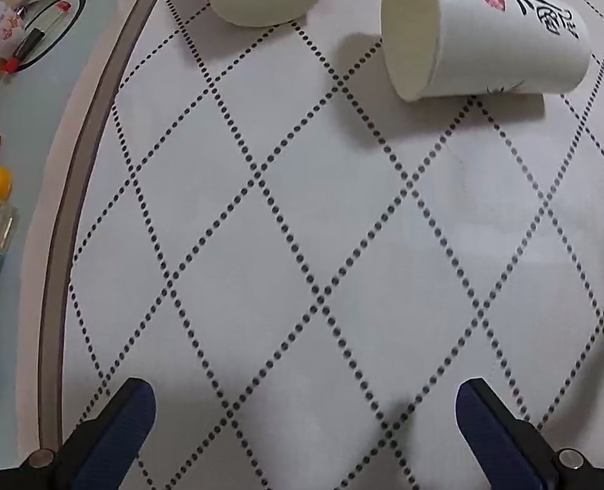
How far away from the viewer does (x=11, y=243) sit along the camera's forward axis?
18.7 centimetres

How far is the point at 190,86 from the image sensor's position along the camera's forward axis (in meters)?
0.183

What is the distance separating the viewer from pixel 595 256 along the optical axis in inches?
5.35

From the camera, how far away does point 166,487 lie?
139 millimetres

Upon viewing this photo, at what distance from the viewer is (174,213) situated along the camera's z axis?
0.167m

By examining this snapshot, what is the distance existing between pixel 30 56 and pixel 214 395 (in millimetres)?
330

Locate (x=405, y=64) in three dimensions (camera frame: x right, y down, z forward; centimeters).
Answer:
(4.5, -8.0, 14.4)

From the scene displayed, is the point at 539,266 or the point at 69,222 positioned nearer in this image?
the point at 539,266

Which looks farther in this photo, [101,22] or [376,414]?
[101,22]

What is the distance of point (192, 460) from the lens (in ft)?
0.459

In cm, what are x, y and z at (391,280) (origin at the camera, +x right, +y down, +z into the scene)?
(3.7, 1.4, 14.7)

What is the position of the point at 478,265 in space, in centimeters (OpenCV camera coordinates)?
(7.5, 0.8, 14.4)

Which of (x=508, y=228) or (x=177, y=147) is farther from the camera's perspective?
(x=177, y=147)

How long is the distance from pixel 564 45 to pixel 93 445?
8.55 inches

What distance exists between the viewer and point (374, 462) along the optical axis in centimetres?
13.1

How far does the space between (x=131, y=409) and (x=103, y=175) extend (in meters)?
0.137

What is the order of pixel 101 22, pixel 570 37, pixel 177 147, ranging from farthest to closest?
pixel 101 22 > pixel 177 147 > pixel 570 37

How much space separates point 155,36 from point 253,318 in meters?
0.191

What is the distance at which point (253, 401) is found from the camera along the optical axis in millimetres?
143

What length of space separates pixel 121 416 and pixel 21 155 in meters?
0.224

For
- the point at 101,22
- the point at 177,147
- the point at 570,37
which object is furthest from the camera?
the point at 101,22

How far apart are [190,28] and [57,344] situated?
7.99 inches

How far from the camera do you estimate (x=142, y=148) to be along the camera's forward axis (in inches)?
7.03
